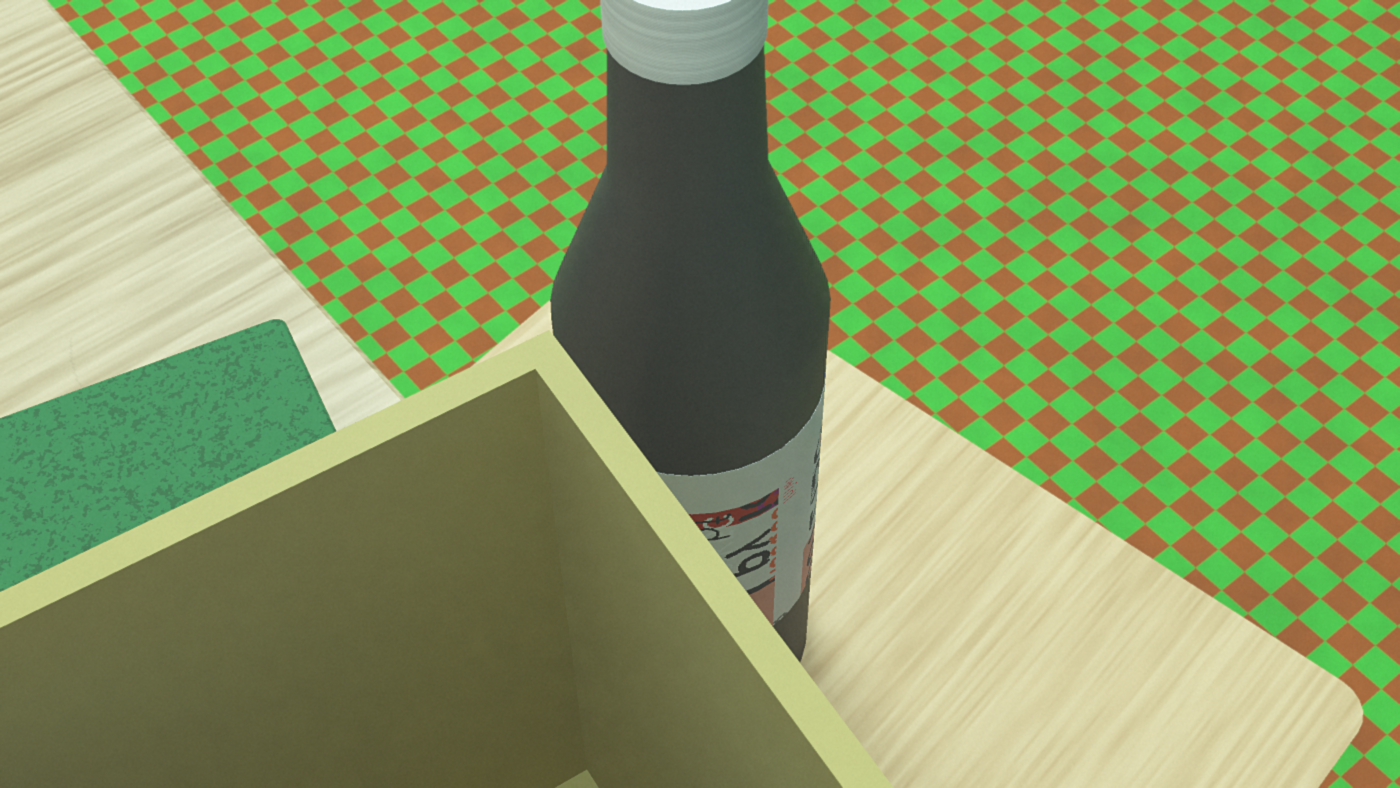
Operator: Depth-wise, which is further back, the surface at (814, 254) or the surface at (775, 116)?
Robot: the surface at (775, 116)
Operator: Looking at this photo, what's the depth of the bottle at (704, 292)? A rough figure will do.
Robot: roughly 36 centimetres
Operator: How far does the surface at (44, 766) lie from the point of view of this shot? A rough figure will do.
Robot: roughly 35 centimetres
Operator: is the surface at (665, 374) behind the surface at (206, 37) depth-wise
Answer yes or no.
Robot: no
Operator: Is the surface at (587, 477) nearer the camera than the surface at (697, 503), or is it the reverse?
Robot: the surface at (587, 477)
